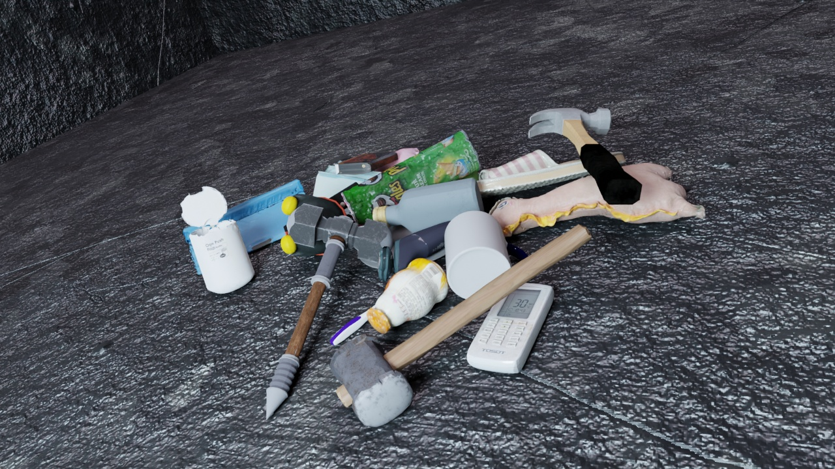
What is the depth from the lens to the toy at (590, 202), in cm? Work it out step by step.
Edge pixels: (489, 210), (685, 191)
Physical size across the line of sight ≈ 26.7 cm
Size in pixels = √((685 - 489)² + (210 - 191)²) = 197 px
Focal length ≈ 600 px
Depth = focal length × physical size / size in pixels = 600 × 26.7 / 197 = 81.3 cm
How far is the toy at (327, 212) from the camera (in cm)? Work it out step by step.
Edge pixels: (282, 211), (345, 211)
Physical size across the line of sight ≈ 10.1 cm
Size in pixels = 345 - 282 = 63 px
Depth = focal length × physical size / size in pixels = 600 × 10.1 / 63 = 96.2 cm
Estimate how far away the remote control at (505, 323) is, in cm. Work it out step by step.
Edge pixels: (530, 283), (489, 371)
Physical size across the line of sight ≈ 10.9 cm
Size in pixels = √((530 - 489)² + (371 - 283)²) = 97 px
Depth = focal length × physical size / size in pixels = 600 × 10.9 / 97 = 67.4 cm
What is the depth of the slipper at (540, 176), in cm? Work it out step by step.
Edge pixels: (477, 184), (579, 159)
Physical size across the line of sight ≈ 16.2 cm
Size in pixels = √((579 - 477)² + (184 - 159)²) = 105 px
Depth = focal length × physical size / size in pixels = 600 × 16.2 / 105 = 92.6 cm
